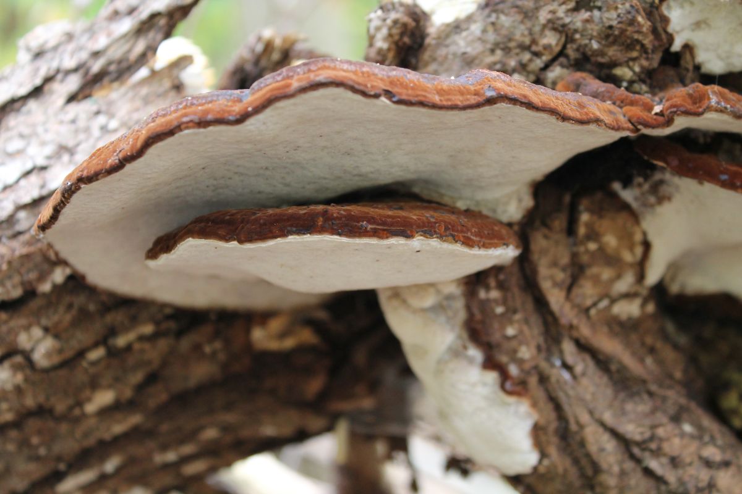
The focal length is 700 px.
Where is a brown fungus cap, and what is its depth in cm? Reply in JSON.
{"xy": [337, 247], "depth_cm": 13.3}
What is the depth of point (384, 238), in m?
0.128
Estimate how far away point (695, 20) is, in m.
0.161
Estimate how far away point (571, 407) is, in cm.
18.5
